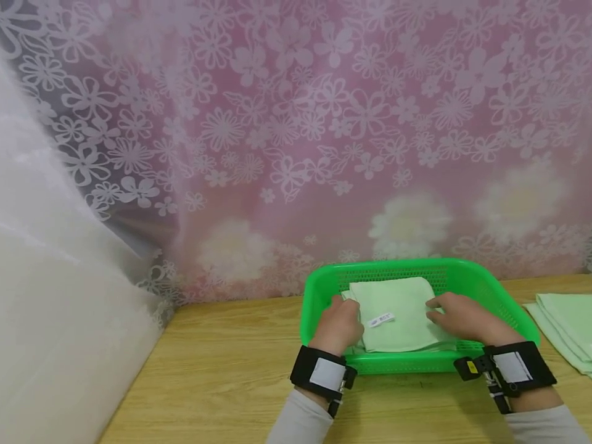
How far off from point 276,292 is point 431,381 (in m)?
0.386

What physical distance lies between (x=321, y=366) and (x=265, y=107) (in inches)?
16.98

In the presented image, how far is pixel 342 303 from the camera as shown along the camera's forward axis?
466 millimetres

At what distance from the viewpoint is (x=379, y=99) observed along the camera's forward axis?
0.466m

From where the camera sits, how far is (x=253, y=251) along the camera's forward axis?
656 millimetres

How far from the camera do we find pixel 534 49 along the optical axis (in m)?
0.431

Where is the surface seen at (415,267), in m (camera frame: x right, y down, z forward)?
(0.265, 0.111, 0.642)

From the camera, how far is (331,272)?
0.660 metres

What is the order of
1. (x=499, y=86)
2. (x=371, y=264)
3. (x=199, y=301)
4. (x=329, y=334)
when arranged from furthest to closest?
(x=199, y=301) > (x=371, y=264) > (x=499, y=86) > (x=329, y=334)

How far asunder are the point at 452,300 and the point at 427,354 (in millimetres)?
112

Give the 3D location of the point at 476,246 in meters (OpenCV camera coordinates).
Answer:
(0.398, 0.059, 0.629)

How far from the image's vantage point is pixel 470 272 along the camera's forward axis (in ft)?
1.920

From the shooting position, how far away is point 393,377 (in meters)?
0.501

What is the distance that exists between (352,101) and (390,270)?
1.314 ft

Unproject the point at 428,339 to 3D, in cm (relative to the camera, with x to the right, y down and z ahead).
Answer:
(22.2, 21.9, 48.3)

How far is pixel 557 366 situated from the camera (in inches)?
18.49

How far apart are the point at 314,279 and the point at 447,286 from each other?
30.0 cm

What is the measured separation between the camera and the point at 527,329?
449 millimetres

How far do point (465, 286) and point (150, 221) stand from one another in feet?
2.127

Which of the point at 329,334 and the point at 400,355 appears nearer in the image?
the point at 329,334

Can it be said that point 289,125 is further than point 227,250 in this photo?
No

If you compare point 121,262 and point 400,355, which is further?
point 121,262

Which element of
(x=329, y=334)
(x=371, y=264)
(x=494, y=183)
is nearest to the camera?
(x=329, y=334)
